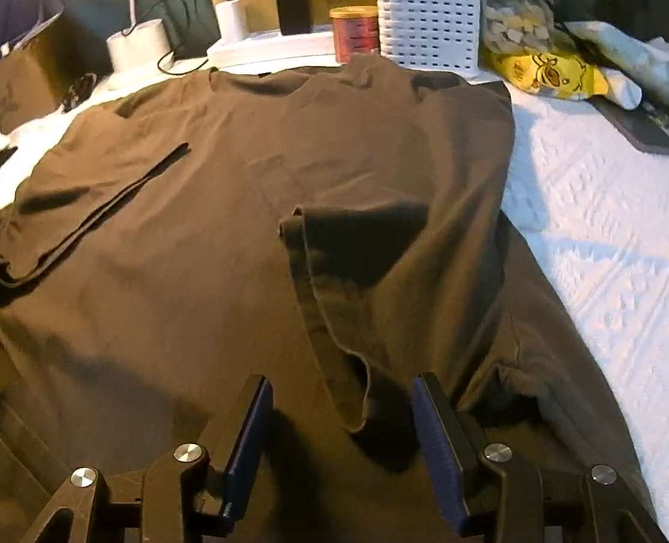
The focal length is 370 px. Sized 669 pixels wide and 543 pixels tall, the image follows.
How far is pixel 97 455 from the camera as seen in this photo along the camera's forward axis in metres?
0.11

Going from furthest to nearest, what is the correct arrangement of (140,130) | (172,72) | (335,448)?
(172,72) > (140,130) > (335,448)

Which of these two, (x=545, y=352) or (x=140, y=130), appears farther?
(x=140, y=130)

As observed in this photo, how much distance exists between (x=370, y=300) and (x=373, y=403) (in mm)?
47

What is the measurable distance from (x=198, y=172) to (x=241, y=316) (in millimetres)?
125

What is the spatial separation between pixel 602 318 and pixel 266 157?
0.21 metres

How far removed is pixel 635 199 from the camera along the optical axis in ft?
0.59

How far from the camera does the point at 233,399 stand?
5.02 inches

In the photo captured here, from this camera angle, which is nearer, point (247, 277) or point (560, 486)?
point (560, 486)

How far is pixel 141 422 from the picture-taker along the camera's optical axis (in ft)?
0.40

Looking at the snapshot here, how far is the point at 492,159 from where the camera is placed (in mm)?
188

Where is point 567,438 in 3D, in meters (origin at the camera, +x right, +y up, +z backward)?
(0.080, -0.057, -0.099)

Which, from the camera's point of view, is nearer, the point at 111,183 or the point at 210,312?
the point at 210,312

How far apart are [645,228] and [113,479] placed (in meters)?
0.27

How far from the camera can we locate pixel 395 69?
27.4 centimetres

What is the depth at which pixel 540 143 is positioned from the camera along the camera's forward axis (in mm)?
224

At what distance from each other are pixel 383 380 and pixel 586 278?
112 mm

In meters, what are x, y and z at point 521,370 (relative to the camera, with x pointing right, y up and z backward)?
(0.063, -0.033, -0.110)

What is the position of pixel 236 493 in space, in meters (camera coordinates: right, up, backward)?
(-0.021, -0.047, -0.067)

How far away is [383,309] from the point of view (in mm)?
144

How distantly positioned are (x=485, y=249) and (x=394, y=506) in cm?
10.5

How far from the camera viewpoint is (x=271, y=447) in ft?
0.38

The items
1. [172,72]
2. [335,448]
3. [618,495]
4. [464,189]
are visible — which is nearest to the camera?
[618,495]
